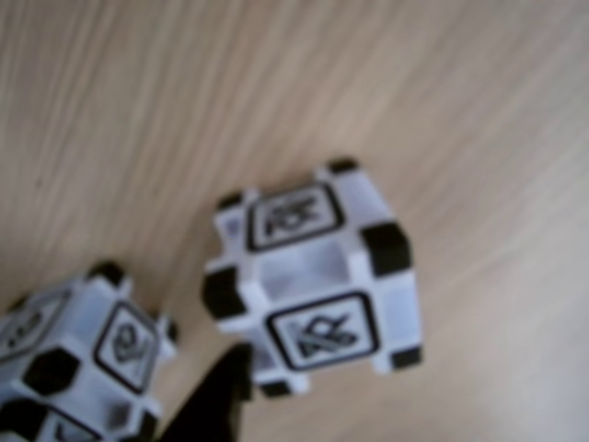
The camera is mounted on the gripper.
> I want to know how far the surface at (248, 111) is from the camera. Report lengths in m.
0.12 m
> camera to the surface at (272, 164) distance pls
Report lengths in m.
0.12 m
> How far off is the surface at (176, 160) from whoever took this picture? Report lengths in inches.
5 in
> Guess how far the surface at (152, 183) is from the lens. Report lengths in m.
0.13 m
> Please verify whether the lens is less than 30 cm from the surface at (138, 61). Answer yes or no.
yes
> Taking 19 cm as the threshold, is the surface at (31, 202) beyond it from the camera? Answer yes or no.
no
